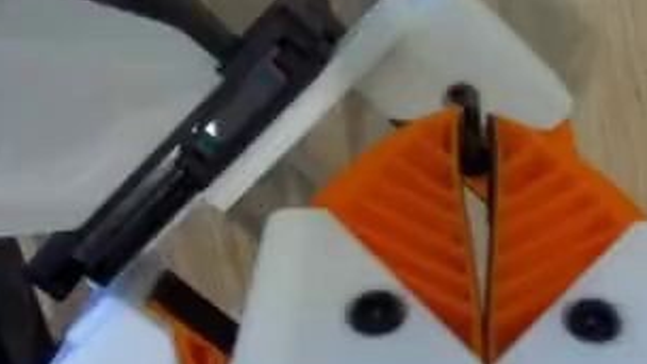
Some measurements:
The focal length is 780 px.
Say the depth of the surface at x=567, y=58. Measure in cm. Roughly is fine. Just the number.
38
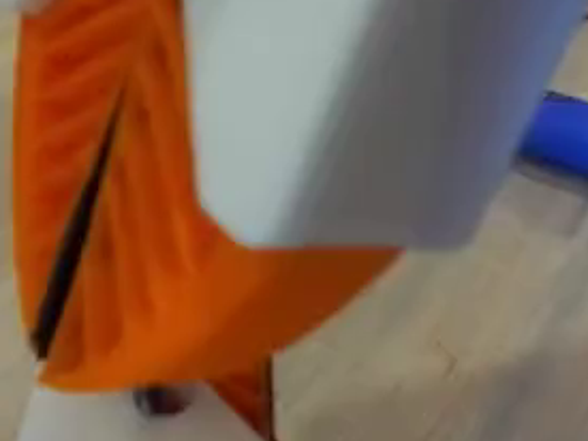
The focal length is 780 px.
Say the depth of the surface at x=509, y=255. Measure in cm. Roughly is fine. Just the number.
45
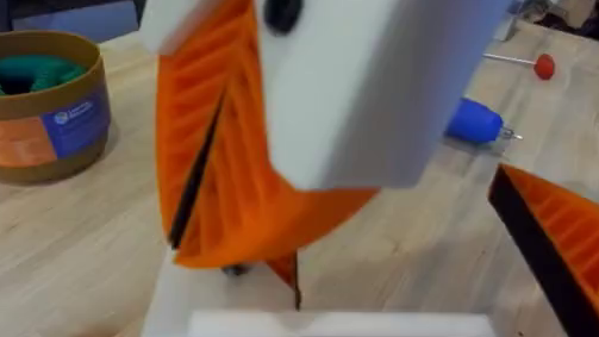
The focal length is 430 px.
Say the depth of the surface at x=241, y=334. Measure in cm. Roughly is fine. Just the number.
10
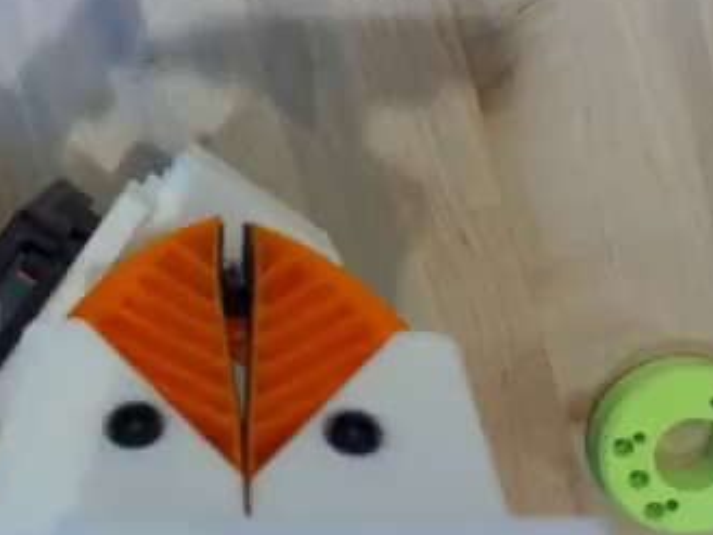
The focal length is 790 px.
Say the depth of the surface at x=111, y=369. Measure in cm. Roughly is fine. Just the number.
14
